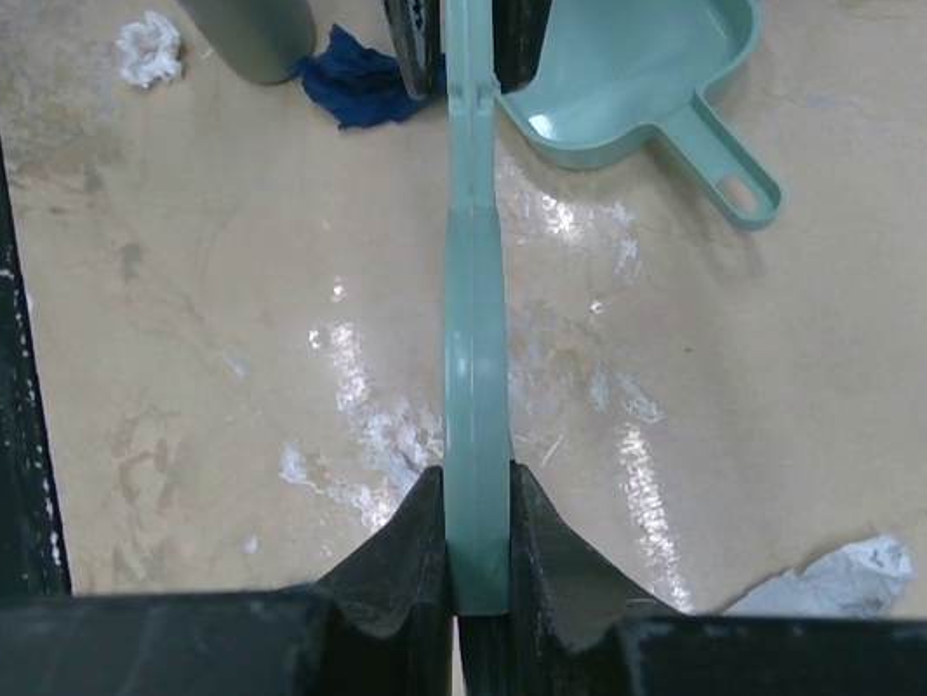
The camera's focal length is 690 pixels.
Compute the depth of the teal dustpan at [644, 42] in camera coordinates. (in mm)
377 mm

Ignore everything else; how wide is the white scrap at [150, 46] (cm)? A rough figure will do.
3 cm

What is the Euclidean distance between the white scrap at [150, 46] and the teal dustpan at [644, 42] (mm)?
291 mm

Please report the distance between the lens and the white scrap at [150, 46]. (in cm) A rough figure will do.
41 cm

